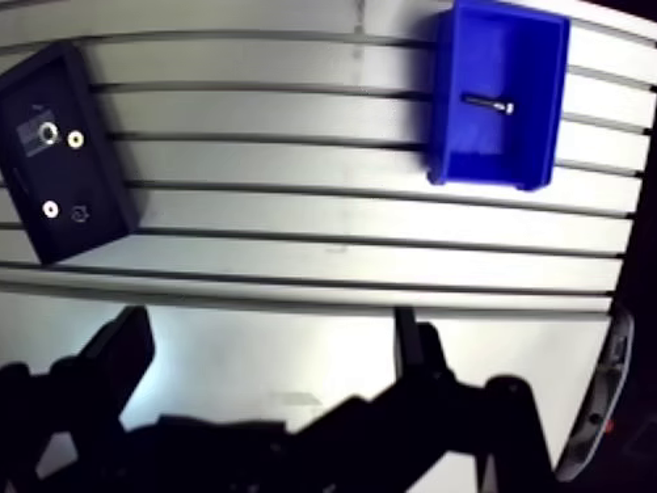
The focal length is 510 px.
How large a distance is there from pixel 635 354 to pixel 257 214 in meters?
1.716

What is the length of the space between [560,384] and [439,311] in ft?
0.649

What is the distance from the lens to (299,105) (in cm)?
45.8

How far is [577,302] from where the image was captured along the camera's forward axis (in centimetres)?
53.4

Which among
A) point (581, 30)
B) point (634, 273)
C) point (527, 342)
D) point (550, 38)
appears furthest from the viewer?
point (634, 273)

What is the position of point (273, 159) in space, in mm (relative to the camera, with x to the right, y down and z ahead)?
(-53, -84, 477)

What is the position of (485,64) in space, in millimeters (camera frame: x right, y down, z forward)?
(147, -173, 438)

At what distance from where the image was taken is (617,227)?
497 millimetres

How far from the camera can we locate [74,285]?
0.531 metres

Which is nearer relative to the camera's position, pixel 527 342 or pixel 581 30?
pixel 581 30

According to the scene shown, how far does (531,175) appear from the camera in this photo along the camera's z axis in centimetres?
42.7

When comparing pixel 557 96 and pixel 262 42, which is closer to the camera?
pixel 557 96

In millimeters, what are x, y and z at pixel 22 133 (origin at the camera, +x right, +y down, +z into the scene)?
(-329, -123, 457)

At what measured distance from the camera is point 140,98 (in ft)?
1.488

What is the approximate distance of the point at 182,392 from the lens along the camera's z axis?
568 millimetres

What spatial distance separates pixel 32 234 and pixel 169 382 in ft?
0.773

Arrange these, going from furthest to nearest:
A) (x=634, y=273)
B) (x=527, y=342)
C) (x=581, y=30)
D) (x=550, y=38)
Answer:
(x=634, y=273), (x=527, y=342), (x=581, y=30), (x=550, y=38)

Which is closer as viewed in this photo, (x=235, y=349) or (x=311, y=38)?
(x=311, y=38)

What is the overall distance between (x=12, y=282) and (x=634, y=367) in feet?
6.420

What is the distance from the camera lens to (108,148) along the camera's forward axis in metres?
0.455

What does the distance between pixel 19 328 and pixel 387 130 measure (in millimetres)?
499

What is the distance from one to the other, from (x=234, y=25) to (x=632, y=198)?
0.454 metres

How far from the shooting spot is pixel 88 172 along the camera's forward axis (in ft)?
1.559
